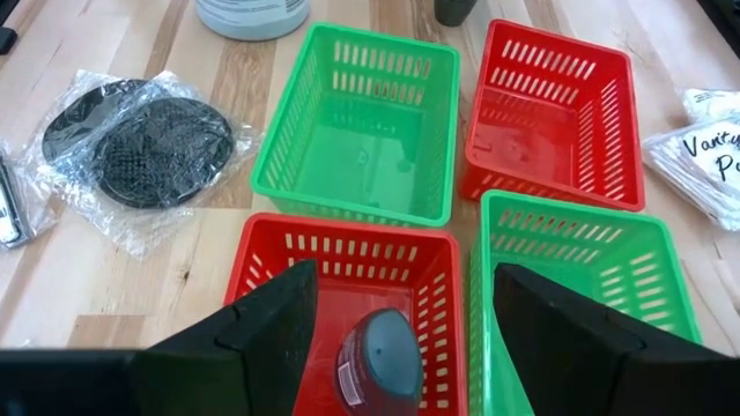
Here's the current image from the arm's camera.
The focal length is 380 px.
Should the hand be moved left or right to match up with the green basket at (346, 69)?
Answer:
left
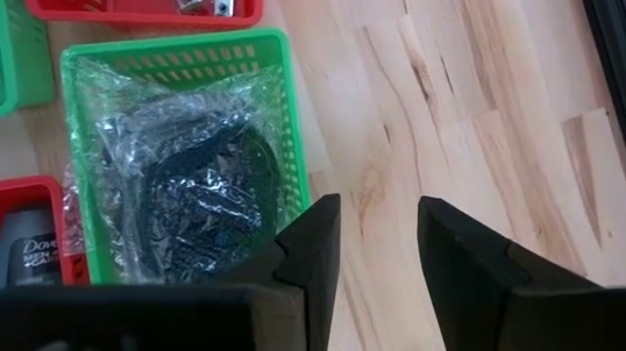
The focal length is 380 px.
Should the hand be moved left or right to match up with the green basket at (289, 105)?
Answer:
left
